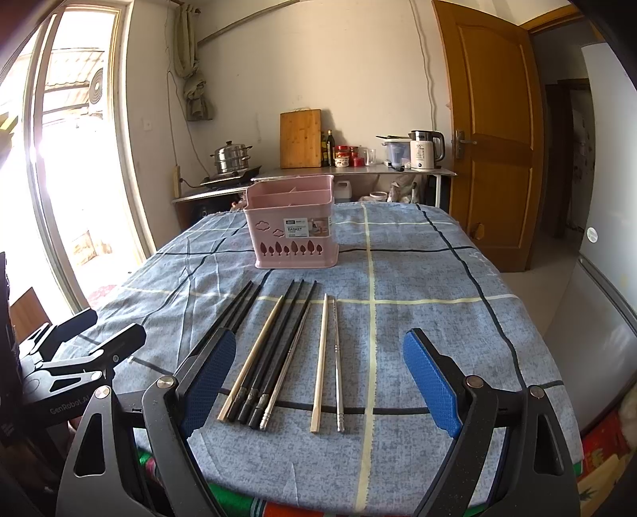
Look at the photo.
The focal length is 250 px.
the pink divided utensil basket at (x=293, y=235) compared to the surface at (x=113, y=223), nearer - the pink divided utensil basket at (x=293, y=235)
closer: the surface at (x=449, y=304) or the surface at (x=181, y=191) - the surface at (x=449, y=304)
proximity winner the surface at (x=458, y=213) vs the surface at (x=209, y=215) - the surface at (x=209, y=215)
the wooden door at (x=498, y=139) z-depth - 1.06 m
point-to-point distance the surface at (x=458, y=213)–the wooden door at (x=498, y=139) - 0.59 m
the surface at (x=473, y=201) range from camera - 1.30 m
